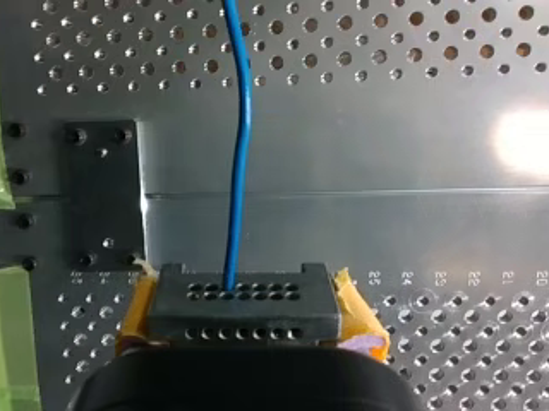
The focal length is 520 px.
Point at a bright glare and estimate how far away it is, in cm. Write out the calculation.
Location: (536, 142)
Endpoints: (536, 110), (536, 175)
Apparent size = 175 - 110 = 65 px
Actual size ≈ 3.8 cm
Distance from the camera = focal length × actual size / apparent size = 520 × 3.8 / 65 = 30.4 cm
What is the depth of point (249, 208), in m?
0.332
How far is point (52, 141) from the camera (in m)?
0.339
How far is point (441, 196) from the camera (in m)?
0.316
